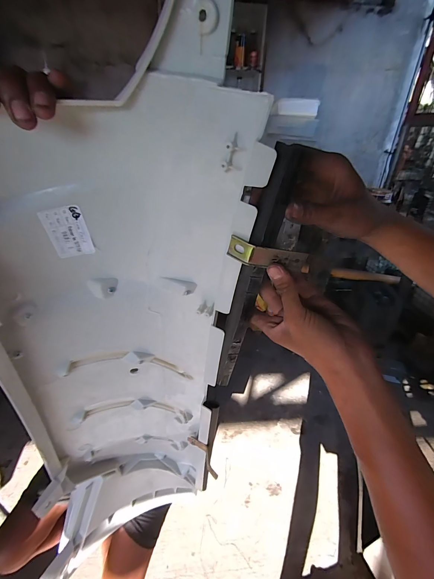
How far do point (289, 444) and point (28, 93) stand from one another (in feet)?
5.198

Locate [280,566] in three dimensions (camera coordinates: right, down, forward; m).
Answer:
(0.238, 1.037, 1.026)

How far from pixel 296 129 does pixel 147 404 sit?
221.2cm

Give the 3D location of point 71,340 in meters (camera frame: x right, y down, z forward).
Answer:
(-0.202, 0.070, 0.379)

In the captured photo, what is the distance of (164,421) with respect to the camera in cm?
55.3

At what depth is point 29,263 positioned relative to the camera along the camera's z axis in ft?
0.984

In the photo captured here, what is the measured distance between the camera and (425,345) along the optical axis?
1819 millimetres

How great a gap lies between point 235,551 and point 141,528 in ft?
1.758

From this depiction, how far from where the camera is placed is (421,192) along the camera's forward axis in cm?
185.2

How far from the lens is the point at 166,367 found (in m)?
0.455

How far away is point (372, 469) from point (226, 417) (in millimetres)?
1373

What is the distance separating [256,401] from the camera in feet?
5.236

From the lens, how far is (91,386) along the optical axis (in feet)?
1.464

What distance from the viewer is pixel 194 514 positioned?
1.122 metres

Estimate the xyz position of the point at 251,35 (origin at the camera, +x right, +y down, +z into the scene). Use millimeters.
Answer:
(222, -1623, 1749)

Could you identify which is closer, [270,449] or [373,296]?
[270,449]

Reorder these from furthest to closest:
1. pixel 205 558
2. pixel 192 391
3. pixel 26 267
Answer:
pixel 205 558
pixel 192 391
pixel 26 267

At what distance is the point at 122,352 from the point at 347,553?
126.0cm

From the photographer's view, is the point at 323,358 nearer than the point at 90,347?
Yes

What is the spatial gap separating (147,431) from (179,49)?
611 mm

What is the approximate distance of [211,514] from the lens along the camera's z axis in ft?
3.693

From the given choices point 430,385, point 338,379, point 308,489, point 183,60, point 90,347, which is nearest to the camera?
point 183,60

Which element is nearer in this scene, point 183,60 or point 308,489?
point 183,60
